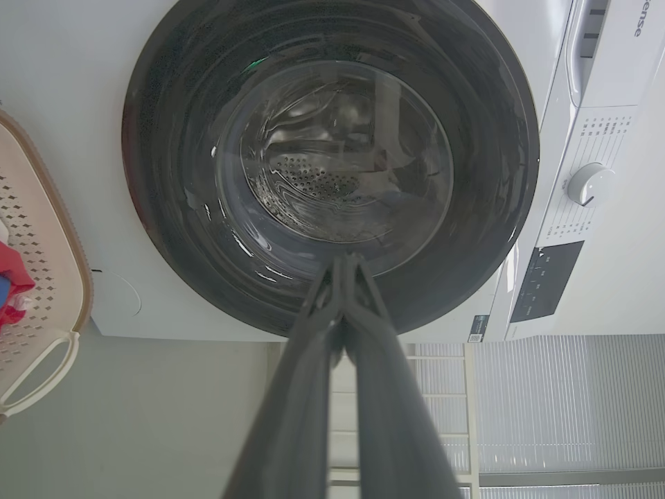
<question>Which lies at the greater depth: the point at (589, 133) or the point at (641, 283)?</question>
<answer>the point at (641, 283)</answer>
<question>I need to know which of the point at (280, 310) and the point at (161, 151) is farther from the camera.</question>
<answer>the point at (280, 310)</answer>
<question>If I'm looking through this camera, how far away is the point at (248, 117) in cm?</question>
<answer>44.0cm</answer>
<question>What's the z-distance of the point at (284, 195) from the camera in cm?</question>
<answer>51.0cm</answer>
